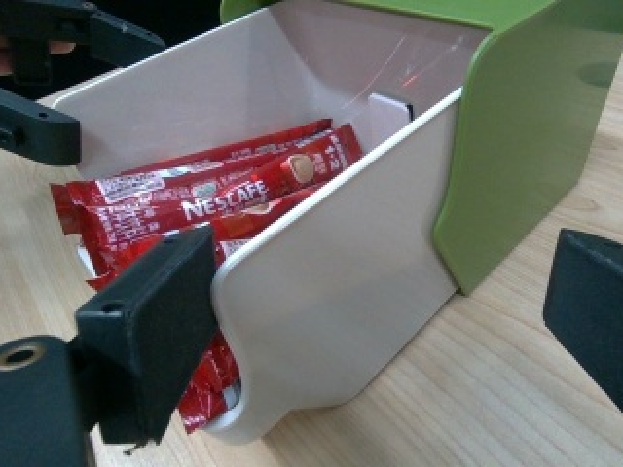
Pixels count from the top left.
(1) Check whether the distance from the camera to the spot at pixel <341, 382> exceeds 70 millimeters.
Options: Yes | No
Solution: Yes
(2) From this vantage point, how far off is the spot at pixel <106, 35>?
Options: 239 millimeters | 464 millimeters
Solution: 239 millimeters
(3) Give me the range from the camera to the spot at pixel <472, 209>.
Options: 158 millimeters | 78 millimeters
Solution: 158 millimeters
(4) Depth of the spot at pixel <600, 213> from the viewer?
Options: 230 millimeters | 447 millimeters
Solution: 230 millimeters
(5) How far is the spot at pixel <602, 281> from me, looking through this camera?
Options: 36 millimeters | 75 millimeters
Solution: 75 millimeters
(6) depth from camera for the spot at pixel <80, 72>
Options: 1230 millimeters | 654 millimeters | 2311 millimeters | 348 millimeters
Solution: 654 millimeters
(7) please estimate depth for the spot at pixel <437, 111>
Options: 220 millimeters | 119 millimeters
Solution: 119 millimeters
